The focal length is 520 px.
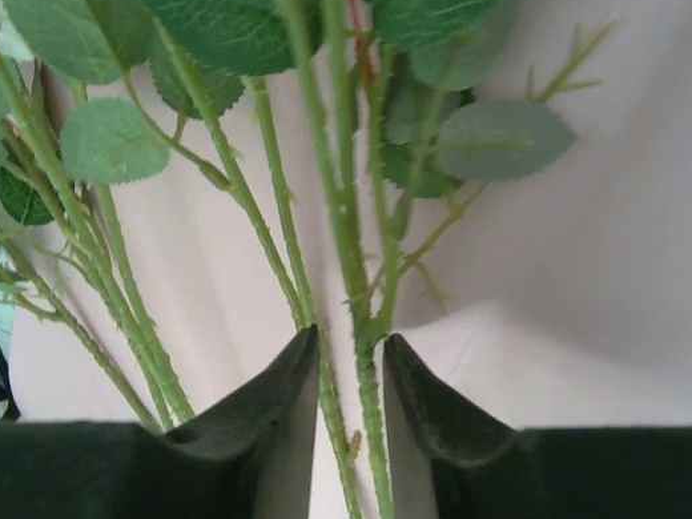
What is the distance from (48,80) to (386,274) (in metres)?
0.174

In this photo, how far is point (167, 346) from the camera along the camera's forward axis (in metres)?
0.248

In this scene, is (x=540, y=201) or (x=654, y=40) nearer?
(x=654, y=40)

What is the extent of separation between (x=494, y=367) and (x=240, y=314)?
103 millimetres

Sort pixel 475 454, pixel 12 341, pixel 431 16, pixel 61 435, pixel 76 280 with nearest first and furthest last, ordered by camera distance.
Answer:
pixel 61 435
pixel 475 454
pixel 431 16
pixel 76 280
pixel 12 341

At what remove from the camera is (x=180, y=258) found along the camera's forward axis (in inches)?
8.54

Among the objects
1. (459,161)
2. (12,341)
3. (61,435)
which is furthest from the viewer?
(12,341)

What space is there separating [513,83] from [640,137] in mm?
30

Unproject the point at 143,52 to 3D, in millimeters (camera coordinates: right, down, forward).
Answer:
(-56, -57, 147)

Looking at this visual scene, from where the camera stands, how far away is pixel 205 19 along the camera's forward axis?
10.7 cm

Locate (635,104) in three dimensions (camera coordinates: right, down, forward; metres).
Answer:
(0.060, -0.032, 0.107)

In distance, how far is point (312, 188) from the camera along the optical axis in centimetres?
16.2

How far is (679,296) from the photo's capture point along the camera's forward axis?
0.372ft

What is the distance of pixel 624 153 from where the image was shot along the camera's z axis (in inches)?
4.35

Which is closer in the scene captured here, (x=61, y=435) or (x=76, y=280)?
(x=61, y=435)

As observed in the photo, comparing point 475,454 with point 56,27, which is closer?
point 475,454

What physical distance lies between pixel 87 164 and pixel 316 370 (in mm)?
100

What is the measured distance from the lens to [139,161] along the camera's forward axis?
0.168 meters

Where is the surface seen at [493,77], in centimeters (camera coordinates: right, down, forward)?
(3.4, -4.2, 12.1)

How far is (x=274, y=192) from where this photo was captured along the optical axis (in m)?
0.165

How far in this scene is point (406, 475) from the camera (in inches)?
3.47

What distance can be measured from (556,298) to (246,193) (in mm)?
92
